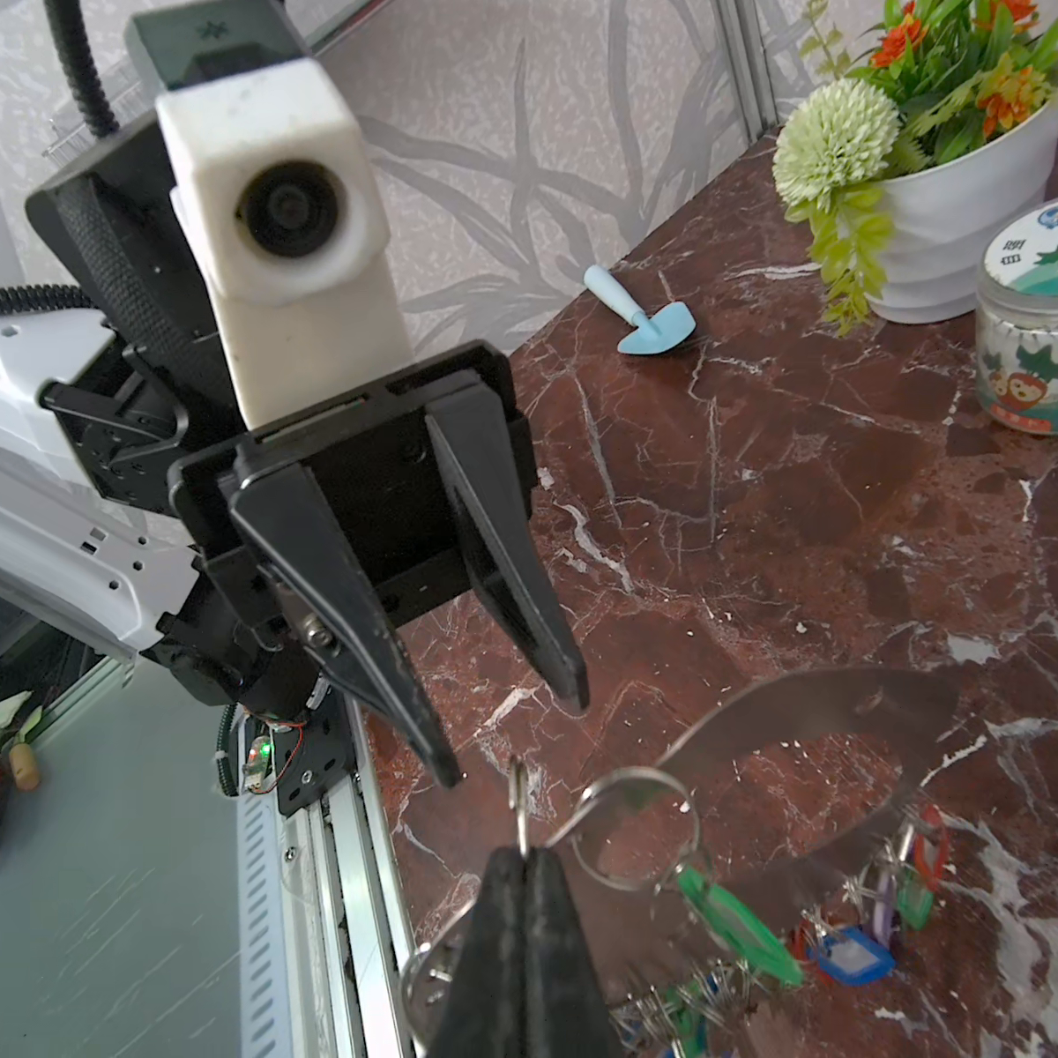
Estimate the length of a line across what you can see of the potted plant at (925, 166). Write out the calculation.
Real span ≈ 15.5 cm
Edge pixels: (772, 166), (1052, 166)
Apparent span = 1052 - 772 = 280 px
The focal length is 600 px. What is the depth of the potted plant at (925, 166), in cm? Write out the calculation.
Depth = focal length × real span / apparent span = 600 × 15.5 / 280 = 33.2 cm
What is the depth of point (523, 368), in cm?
68.4
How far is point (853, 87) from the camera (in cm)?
33.3
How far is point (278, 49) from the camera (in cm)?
10.9
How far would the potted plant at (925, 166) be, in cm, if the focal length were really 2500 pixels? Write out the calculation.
Depth = focal length × real span / apparent span = 2500 × 15.5 / 280 = 138.4 cm
